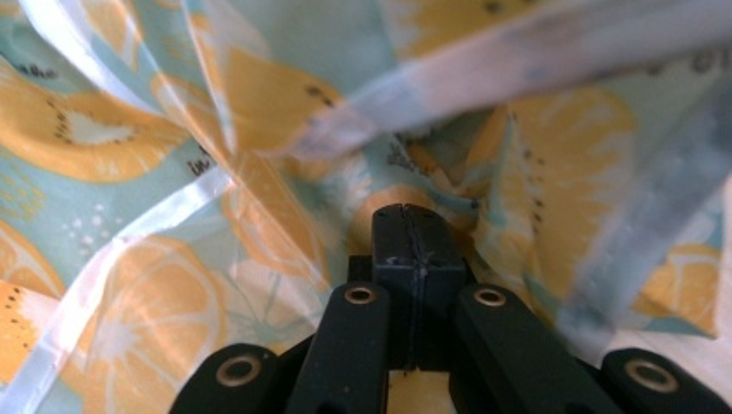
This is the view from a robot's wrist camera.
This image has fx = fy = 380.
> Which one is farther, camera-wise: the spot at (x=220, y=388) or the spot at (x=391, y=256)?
spot at (x=391, y=256)
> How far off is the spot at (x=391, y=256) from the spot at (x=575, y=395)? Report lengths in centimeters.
3.9
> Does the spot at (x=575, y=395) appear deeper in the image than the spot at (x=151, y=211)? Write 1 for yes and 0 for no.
0
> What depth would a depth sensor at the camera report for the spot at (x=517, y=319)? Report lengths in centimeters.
6.1
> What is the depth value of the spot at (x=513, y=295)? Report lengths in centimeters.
6.8
